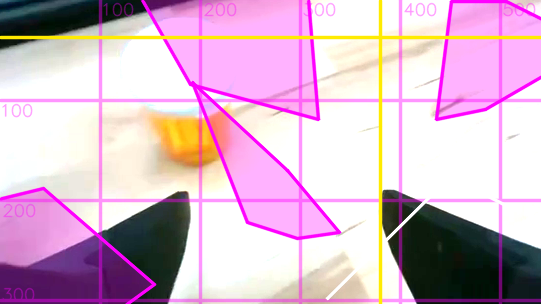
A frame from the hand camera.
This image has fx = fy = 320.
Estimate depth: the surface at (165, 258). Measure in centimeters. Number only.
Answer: 8.5
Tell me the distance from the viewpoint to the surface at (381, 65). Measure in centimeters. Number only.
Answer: 22.3
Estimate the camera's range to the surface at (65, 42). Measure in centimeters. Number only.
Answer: 20.0
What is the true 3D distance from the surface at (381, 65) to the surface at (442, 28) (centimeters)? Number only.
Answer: 7.0
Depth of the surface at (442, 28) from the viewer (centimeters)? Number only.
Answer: 24.6
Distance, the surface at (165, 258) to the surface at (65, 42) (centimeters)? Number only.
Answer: 18.5
